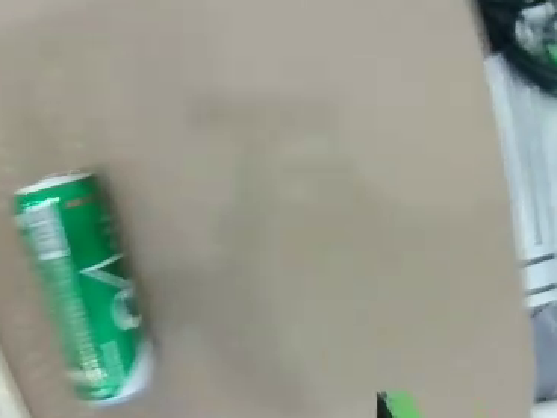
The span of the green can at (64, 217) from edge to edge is 4.5 centimeters.
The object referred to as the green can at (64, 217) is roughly 13.0 centimeters long.
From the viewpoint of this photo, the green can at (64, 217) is 27.5 centimeters away.
